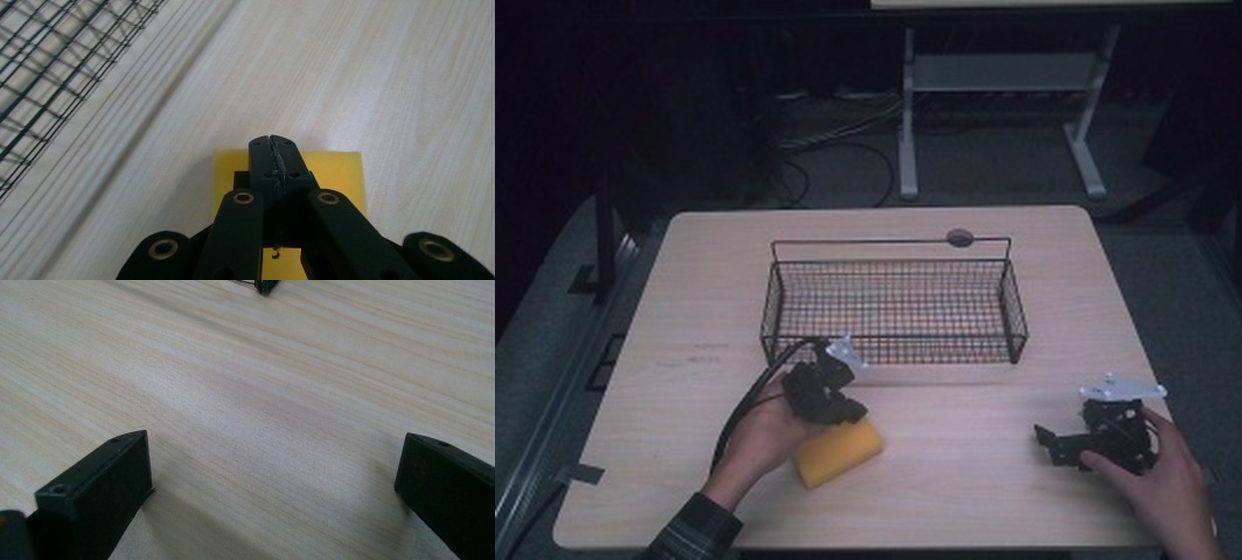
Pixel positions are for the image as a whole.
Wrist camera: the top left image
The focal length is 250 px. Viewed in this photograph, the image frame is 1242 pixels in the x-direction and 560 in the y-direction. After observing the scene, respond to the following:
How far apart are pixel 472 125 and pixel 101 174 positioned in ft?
0.760

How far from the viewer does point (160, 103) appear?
14.2cm

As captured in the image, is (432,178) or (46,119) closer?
(46,119)

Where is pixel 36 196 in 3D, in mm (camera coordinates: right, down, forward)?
(-104, 28, 123)

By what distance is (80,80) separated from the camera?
0.138 metres

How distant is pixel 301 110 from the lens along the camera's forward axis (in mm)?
153

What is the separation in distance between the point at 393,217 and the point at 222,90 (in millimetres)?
126

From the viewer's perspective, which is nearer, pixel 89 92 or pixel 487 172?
pixel 89 92

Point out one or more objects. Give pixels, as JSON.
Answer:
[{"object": "yellow block", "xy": [346, 175]}]

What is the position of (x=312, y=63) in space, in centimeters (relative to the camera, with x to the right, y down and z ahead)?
(4.1, -4.9, 16.1)

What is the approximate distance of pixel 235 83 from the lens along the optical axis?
15.1cm

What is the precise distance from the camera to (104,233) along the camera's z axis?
0.409ft

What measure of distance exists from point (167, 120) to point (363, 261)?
118 mm

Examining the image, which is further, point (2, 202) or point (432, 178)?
point (432, 178)

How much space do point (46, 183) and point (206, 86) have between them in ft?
0.315

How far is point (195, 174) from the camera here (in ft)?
0.449

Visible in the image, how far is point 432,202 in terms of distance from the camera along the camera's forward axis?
0.154 m

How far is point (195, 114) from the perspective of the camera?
0.470 feet
